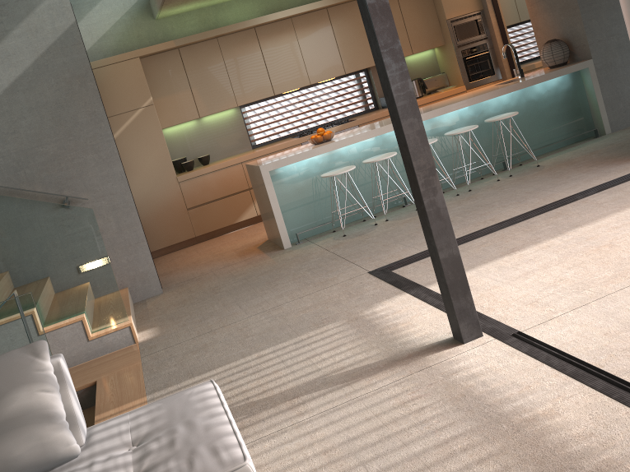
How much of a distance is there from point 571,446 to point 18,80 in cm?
577

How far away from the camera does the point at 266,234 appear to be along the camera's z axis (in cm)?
862

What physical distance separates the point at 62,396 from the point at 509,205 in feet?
14.8

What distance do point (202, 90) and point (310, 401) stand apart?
6.26 meters

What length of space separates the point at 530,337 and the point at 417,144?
115 centimetres

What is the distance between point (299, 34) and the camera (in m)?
9.59

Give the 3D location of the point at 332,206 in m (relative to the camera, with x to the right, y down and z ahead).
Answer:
(0.19, -0.32, 7.82)

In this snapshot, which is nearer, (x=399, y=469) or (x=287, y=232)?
(x=399, y=469)

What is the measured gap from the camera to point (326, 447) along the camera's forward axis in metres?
3.39

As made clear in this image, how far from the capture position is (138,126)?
29.4 feet

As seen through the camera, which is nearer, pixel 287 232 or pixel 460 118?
pixel 287 232

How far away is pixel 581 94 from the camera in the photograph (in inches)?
334

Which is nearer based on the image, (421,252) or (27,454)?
(27,454)

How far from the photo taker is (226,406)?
125 inches

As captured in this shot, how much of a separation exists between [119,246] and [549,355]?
4.66m

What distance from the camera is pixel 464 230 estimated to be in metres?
6.22

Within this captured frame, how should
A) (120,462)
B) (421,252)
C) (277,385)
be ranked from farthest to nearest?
(421,252) > (277,385) > (120,462)

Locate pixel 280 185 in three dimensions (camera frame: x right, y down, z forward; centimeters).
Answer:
(-36, -53, 763)

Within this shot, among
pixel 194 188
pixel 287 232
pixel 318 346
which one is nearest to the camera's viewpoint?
pixel 318 346

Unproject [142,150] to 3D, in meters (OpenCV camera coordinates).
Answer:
(-2.15, -1.06, 9.02)

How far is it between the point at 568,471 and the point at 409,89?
76.5 inches

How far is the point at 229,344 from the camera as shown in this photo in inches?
203

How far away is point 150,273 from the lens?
23.7 feet
